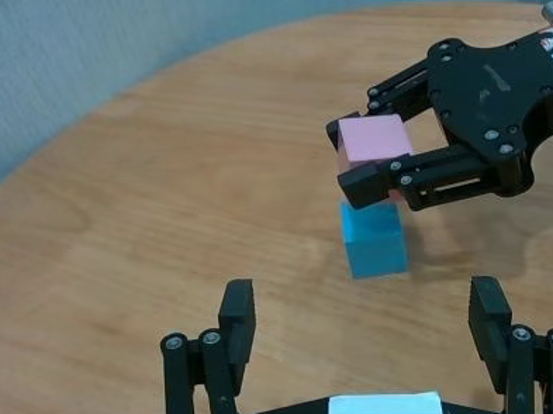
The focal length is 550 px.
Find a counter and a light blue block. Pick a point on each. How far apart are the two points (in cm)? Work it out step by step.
Counter: at (137, 220), depth ≈ 36.0 cm
Light blue block: at (374, 237), depth ≈ 27.5 cm
Gap across the image ≈ 14.8 cm
Depth gap = 36.0 − 27.5 = 8.5 cm
Straight-line distance = √(gap across the image² + depth gap²) = √(14.8² + 8.5²) = 17.1 cm
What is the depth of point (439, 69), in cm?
26.3
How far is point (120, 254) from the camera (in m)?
0.34
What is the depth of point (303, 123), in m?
0.41
